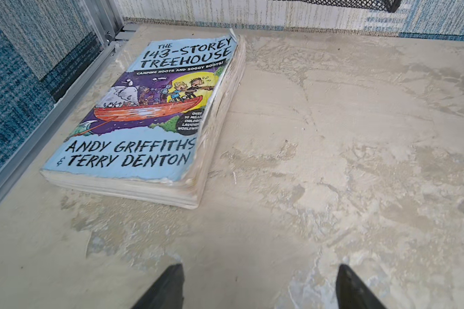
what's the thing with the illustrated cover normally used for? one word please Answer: reading
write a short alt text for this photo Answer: a well-used children's paperback lying on a scuffed beige surface, with dark gripper tips at the bottom edge.
How far is the paperback book at [141, 118] displaced vertically from the end effector's aim, in the end effector frame? [inches] Positive means up. Answer: 0.6
To get my fingers lined up with the paperback book at [141, 118], which way and how far do I move sideways? [inches] Use signs: + is right. Answer: -4.1
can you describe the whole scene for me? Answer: a worn paperback copy of the 143-storey treehouse lies on a beige surface with scuffed, patchy marks. blue and white woven-looking material shows along the left side and top, and two dark gripper tips poke in at the bottom. the right side of the surface is mostly empty.
